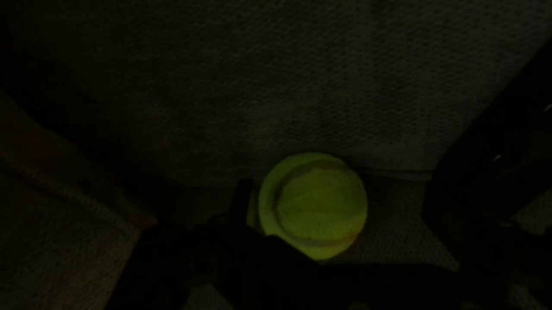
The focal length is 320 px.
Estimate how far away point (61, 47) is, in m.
0.162
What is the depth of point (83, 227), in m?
0.165
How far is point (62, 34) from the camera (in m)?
0.157
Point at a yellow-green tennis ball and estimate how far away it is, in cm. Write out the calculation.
Location: (313, 201)
Opposite edges: (266, 177), (362, 228)
Span in pixels = sqrt((362 - 266)**2 + (228 - 177)**2) = 109 px
Physical span ~ 5.8 cm
Depth = focal length * physical span / span in pixels = 320 * 5.8 / 109 = 17.0 cm
